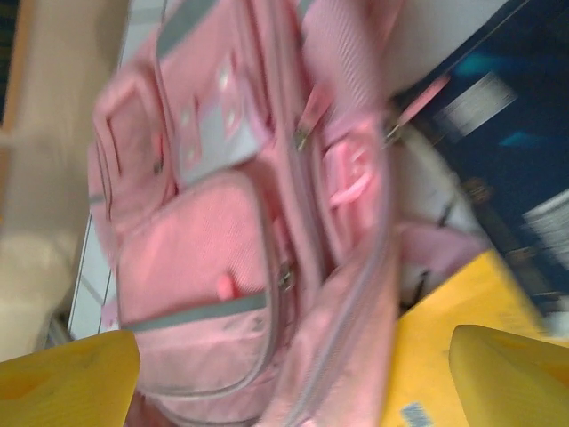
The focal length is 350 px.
[request] How far from the camera would you say the blurred backpack at column 222, row 249 is? Roughly is fine. It may not be in the frame, in which case answer unknown.
[reply] 24 centimeters
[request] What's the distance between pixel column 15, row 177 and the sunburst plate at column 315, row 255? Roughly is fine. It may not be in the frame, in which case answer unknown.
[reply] unknown
[request] What's the distance to pixel column 513, row 36 from the camera position? Roughly is fine.
[reply] 17 centimeters
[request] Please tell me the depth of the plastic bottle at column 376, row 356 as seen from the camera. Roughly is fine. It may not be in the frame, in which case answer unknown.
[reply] unknown
